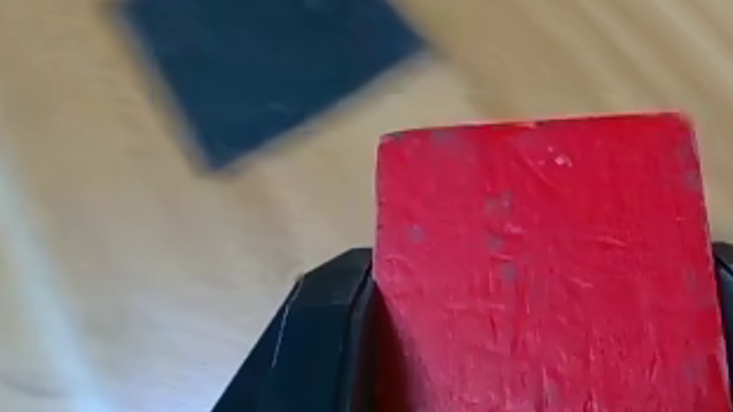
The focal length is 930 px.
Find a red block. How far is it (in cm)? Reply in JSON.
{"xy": [551, 349], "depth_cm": 10.4}
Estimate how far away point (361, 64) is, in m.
0.175
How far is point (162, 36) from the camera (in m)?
0.185
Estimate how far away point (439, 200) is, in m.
0.114
